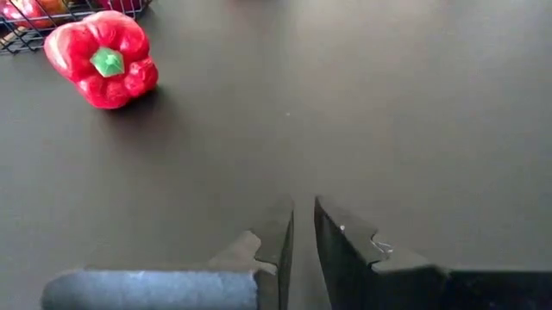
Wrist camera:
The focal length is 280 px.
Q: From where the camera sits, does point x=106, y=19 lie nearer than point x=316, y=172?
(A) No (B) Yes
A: A
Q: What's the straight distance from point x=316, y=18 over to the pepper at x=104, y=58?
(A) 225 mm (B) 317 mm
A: A
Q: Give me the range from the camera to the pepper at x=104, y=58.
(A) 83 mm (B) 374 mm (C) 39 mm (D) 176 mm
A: D
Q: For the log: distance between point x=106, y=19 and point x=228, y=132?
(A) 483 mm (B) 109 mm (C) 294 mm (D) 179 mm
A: B
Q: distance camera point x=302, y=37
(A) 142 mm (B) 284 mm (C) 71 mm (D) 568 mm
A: B
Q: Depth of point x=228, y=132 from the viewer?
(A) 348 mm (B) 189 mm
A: B
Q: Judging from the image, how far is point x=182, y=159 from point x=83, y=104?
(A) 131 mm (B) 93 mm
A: A
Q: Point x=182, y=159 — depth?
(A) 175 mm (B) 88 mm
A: A
